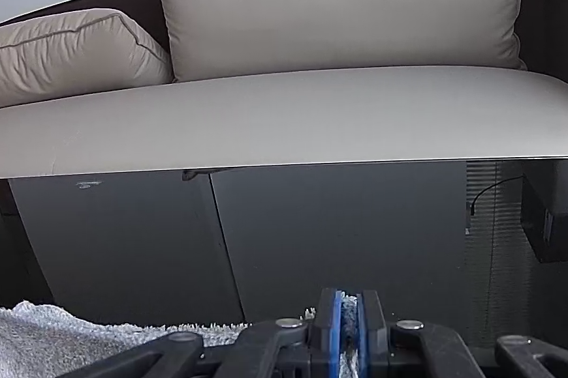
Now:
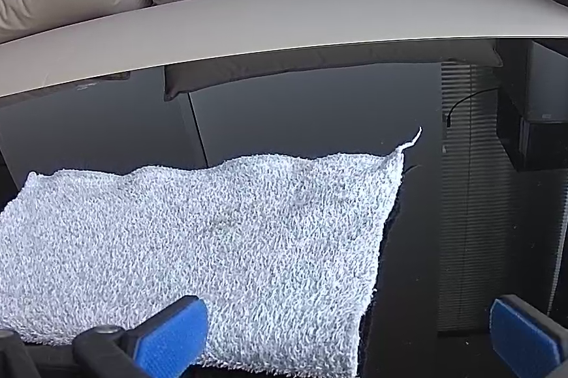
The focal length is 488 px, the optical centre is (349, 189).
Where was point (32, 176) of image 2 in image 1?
[20, 301]
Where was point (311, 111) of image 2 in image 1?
[320, 258]
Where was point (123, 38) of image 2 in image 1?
[138, 121]
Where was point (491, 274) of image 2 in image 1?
out of view
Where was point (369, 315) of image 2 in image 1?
out of view
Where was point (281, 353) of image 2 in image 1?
out of view
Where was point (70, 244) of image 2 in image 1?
out of view
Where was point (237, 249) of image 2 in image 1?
out of view
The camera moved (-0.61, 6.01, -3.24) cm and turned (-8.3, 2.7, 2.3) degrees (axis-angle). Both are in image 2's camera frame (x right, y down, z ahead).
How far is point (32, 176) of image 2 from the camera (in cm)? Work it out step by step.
In image 1: (20, 301)
Lens distortion: too large to triangulate
Estimated depth ≈ 31.9 cm
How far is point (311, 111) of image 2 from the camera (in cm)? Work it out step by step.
In image 1: (320, 258)
Lens distortion: small
With the camera's turn undone = (320, 258) rotated by (8.3, -2.7, -2.3) degrees = (299, 189)
Shift in y = 189 - 111 = 78 px
Pixels from centre = 189 - 189 = 0 px
Depth = (focal length · move down - pixels from centre · move ahead) / shift = (488 · 6.01 - 0 · (-3.24)) / 78 = (2932.88 - 0) / 78 = 2932.88 / 78 = 37.6 cm
